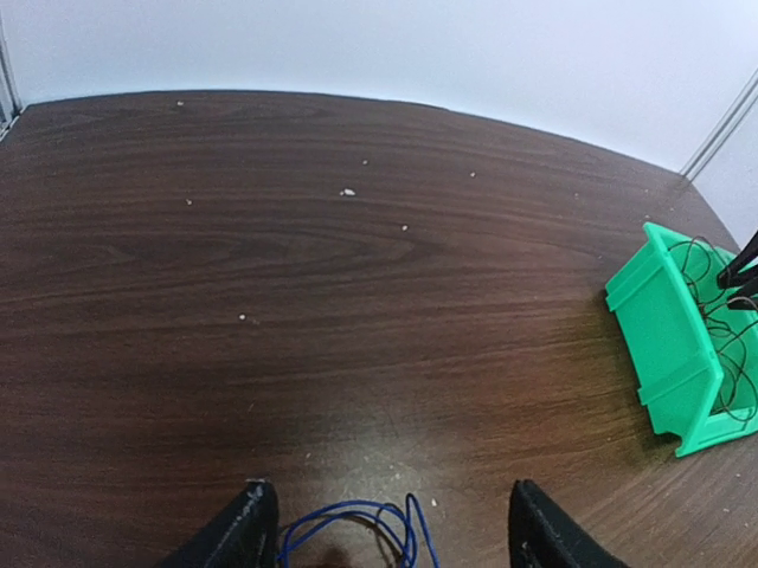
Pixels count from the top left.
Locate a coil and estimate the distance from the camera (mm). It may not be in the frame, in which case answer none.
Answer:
(x=357, y=534), 175 mm
